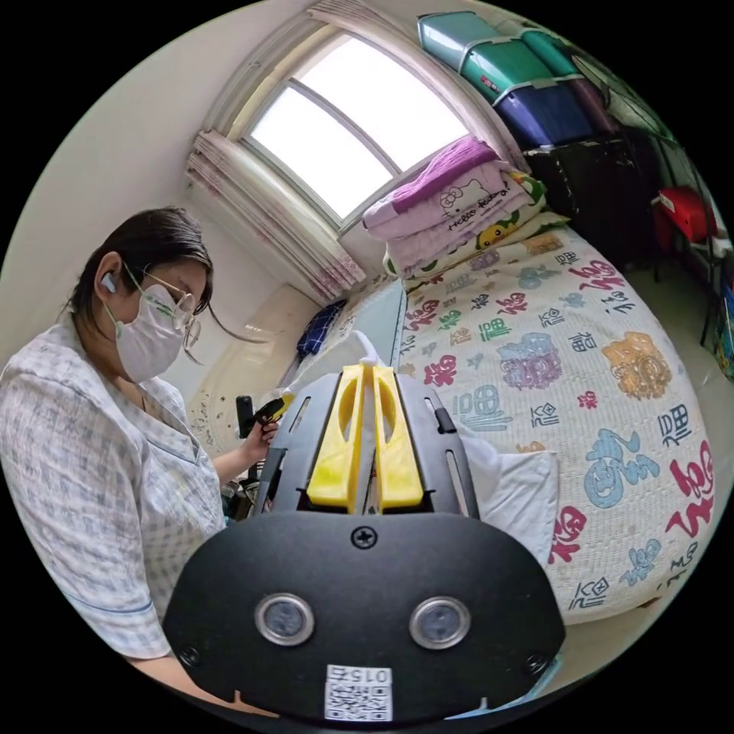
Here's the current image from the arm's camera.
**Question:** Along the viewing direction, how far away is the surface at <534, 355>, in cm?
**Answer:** 56.5

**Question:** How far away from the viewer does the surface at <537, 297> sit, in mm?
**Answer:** 653

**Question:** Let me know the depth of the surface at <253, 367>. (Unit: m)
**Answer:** 2.013

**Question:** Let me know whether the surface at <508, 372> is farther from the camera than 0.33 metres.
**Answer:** Yes

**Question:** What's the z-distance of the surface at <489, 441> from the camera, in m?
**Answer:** 0.539

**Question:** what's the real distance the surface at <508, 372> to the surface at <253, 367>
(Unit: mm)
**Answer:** 2132

